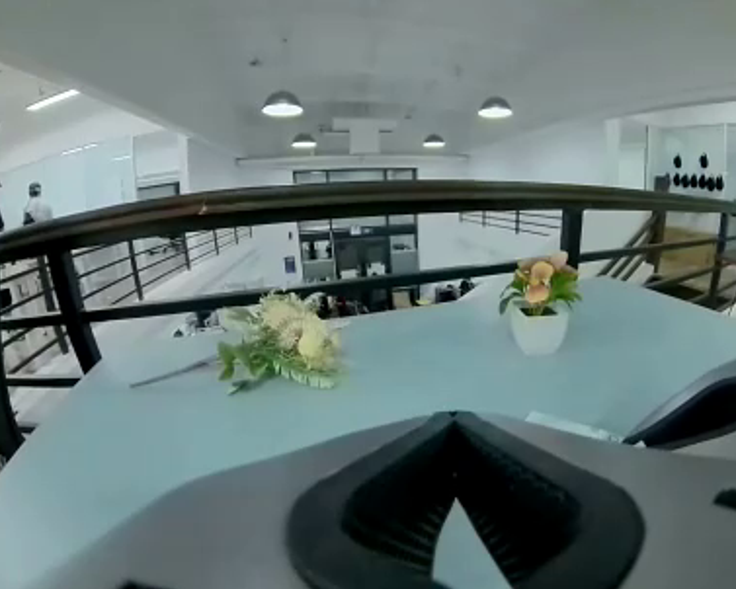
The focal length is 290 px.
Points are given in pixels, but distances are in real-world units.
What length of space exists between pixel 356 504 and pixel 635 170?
5.69m

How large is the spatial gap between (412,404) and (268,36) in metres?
4.61

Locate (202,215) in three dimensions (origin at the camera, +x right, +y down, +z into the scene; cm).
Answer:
(-35.0, -15.4, 59.1)

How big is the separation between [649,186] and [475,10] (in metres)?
3.86

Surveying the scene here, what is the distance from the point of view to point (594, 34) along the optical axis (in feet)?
6.52

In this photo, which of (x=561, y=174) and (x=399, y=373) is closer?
(x=399, y=373)

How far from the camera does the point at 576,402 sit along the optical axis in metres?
0.27

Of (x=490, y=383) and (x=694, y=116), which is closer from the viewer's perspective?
(x=490, y=383)

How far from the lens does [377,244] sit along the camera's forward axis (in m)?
7.38

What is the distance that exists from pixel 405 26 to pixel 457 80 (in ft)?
5.22

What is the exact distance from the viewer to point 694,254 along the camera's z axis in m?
2.17

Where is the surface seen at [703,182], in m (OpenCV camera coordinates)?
(5.092, -1.671, 2.469)

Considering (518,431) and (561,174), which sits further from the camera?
(561,174)

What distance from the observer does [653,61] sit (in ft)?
5.29

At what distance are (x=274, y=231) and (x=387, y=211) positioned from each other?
651.9 cm

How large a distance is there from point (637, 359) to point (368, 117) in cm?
630.0

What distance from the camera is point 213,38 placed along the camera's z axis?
9.559 ft

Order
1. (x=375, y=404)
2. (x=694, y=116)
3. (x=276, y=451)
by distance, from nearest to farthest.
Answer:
(x=276, y=451) < (x=375, y=404) < (x=694, y=116)

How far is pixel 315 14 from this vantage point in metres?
2.75

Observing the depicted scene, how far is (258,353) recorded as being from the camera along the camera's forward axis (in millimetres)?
395

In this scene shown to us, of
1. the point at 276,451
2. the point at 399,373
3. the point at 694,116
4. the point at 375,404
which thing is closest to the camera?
the point at 276,451

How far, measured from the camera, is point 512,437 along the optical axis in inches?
3.13

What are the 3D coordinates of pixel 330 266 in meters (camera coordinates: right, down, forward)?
(-0.923, -0.687, 7.405)
